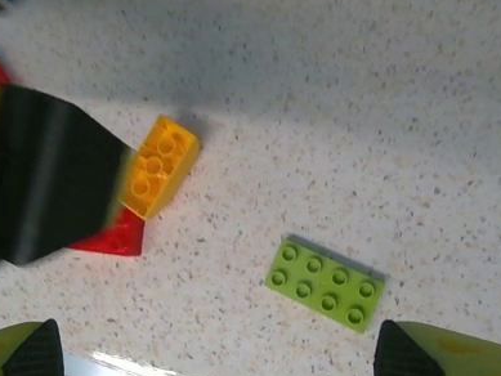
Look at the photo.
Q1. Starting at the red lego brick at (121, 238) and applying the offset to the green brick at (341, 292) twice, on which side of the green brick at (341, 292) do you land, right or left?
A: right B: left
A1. A

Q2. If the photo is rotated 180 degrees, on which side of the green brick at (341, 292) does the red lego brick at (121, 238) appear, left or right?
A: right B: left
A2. A

